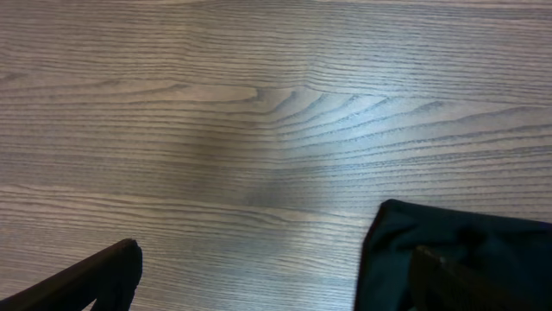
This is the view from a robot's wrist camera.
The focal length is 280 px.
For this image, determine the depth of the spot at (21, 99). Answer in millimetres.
Approximately 301 millimetres
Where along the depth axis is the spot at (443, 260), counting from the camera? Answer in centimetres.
Approximately 7.9 centimetres
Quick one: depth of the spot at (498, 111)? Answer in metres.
Approximately 0.274 metres
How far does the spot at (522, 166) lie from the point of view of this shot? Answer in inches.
Approximately 10.9 inches
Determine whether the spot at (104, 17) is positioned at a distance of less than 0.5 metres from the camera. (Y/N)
Y
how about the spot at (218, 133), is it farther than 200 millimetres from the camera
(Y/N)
Y
